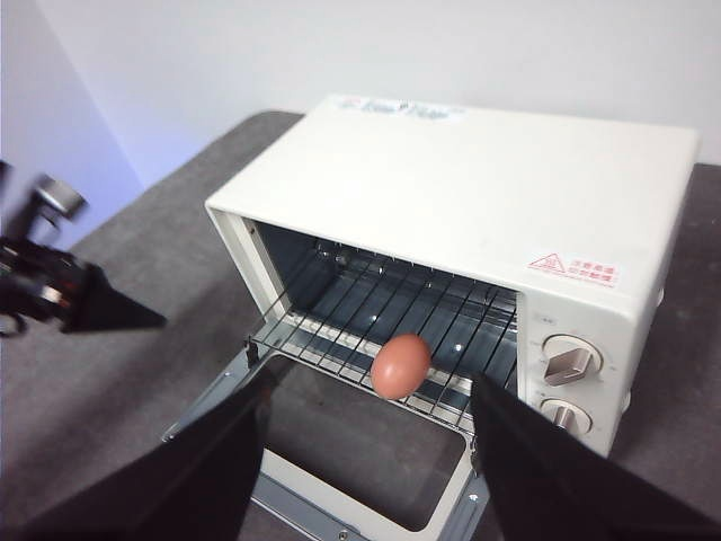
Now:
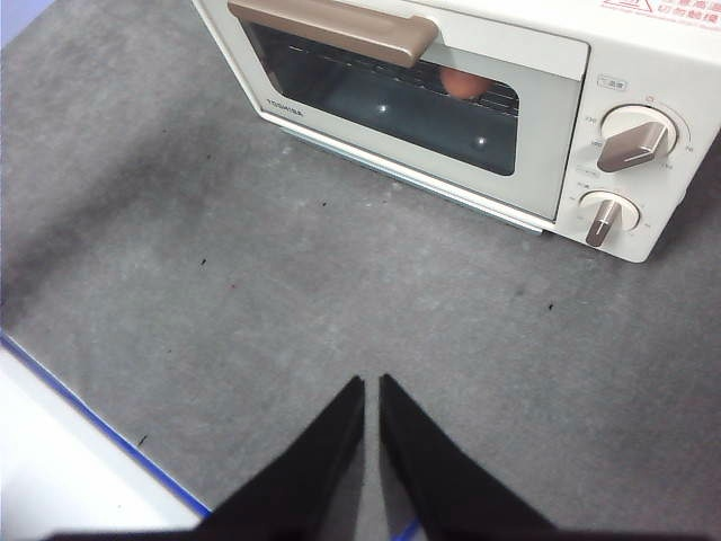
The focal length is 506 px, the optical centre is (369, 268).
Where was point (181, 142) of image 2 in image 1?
[196, 348]
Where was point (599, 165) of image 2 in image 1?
[546, 379]
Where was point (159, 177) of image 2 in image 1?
[172, 379]
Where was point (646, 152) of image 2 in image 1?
[577, 372]
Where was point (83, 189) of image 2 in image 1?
[101, 391]
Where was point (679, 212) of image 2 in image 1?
[634, 413]
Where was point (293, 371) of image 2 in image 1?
out of view
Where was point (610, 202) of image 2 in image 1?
[564, 408]
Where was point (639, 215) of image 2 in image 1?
[590, 421]
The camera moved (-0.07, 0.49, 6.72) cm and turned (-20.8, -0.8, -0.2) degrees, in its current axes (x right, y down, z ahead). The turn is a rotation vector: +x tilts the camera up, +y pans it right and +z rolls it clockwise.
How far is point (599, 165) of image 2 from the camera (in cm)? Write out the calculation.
In image 1: (546, 379)
Lens distortion: small
Without the rotation = (546, 379) rotated by (20.8, 0.8, 0.2) degrees = (552, 194)
Shift in x = 552 - 599 = -47 px
Pixels from centre = 552 - 369 = 183 px
Depth = (focal length · move right - pixels from centre · move ahead) / shift = (506 · (-0.07) - 183 · 6.72) / (-47) = (-35.42 - 1229.76) / (-47) = -1265.18 / (-47) = 26.9 cm
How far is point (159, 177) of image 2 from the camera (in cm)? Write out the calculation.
In image 1: (172, 379)
Lens distortion: small
Without the rotation = (172, 379) rotated by (20.8, 0.8, 0.2) degrees = (182, 192)
Shift in x = 182 - 159 = 23 px
Pixels from centre = 182 - 369 = -187 px
Depth = (focal length · move right - pixels from centre · move ahead) / shift = (506 · (-0.07) - (-187) · 6.72) / 23 = (-35.42 - (-1256.64)) / 23 = 1221.22 / 23 = 53.1 cm
